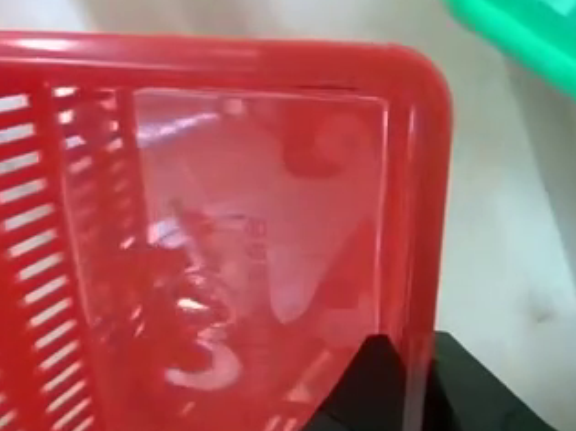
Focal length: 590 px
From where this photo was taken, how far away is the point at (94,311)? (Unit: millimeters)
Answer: 170 mm
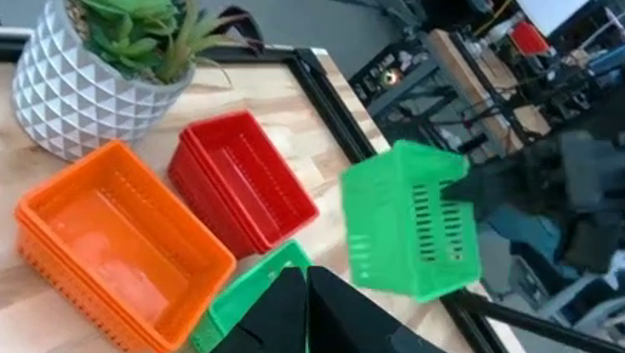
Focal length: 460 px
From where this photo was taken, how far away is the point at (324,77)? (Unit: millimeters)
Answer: 902 mm
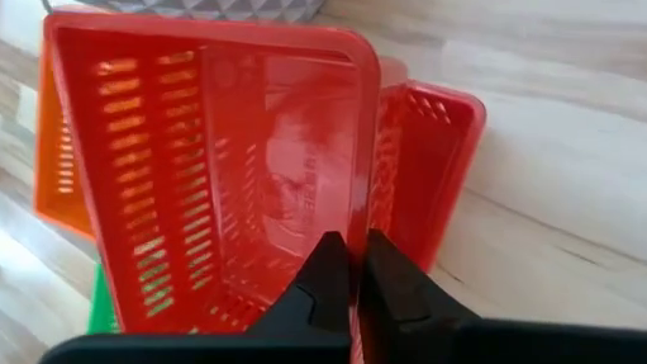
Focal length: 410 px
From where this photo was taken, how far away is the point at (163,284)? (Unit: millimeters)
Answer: 163 mm
